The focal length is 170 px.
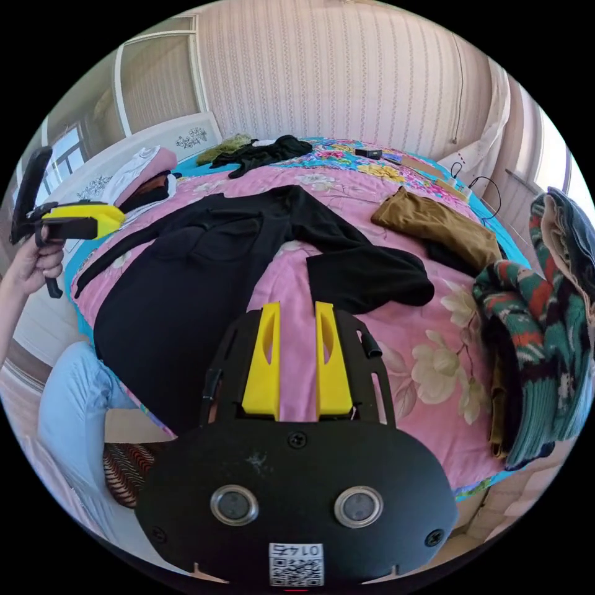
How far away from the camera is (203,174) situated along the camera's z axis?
0.634 metres

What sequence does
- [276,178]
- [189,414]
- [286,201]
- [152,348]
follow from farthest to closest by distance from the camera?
[276,178]
[286,201]
[152,348]
[189,414]

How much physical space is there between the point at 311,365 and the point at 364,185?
507 mm

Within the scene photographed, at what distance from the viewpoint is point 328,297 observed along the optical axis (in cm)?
20.3

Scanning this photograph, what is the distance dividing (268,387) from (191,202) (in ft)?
1.975

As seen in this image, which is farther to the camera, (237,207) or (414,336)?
(237,207)

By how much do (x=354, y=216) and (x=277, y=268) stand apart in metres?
0.206

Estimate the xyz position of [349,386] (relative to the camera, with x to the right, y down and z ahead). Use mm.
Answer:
(21, 34, 66)

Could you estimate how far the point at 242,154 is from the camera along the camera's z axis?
0.646 metres

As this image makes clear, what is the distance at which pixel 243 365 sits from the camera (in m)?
0.073

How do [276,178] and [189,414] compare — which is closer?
[189,414]

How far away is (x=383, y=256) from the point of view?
0.662ft

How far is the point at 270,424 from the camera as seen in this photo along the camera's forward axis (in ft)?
0.158

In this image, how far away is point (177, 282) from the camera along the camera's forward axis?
237 mm

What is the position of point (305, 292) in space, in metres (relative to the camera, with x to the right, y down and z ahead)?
(0.007, -0.016, 0.214)

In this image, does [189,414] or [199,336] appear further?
[199,336]

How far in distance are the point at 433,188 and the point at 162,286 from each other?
906 mm

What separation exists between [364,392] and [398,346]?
0.135m

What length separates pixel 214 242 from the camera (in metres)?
0.269

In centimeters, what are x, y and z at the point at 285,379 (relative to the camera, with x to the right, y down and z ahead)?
(-1.4, 7.3, 16.0)

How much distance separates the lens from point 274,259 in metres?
0.244

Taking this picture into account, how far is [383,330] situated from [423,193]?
57.9 cm

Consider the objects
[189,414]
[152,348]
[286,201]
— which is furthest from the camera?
[286,201]
